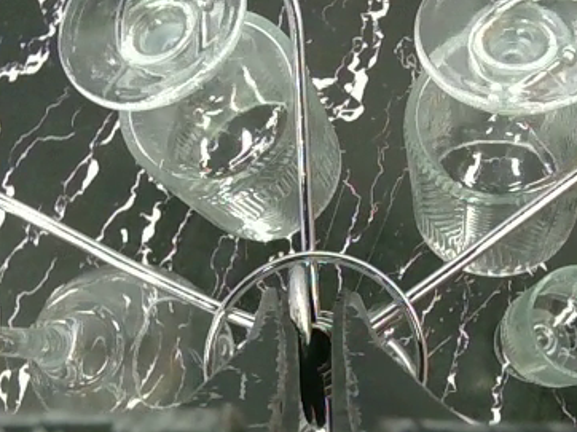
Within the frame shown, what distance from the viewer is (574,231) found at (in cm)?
48.3

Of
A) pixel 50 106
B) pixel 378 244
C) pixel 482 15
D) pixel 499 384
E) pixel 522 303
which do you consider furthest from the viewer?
pixel 50 106

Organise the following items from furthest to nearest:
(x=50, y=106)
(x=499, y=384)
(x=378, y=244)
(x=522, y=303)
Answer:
1. (x=50, y=106)
2. (x=378, y=244)
3. (x=499, y=384)
4. (x=522, y=303)

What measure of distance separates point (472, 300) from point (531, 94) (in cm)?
33.9

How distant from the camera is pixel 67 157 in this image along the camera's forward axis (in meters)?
0.55

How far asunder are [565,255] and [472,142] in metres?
0.34

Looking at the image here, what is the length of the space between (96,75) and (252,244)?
0.34 meters

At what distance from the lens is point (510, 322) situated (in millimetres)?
414

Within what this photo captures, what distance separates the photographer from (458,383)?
18.05 inches

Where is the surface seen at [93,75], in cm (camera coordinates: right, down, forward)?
(-5.3, -3.9, 17.6)

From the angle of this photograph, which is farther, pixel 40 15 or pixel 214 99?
pixel 40 15

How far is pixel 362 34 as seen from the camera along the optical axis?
1.825 feet

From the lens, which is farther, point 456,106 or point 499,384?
point 499,384

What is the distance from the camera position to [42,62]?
1.893 ft

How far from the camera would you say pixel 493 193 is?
19.0cm

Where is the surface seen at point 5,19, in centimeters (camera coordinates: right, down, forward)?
(-26.1, -18.1, 59.5)

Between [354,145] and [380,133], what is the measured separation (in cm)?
2.4

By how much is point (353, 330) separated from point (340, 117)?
0.43 meters

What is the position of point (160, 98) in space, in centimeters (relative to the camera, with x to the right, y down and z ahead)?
(-3.3, -3.1, 16.7)

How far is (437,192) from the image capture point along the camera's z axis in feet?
0.67

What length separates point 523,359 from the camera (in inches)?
15.91

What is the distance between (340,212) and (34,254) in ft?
0.83

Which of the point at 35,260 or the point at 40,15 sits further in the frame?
the point at 40,15
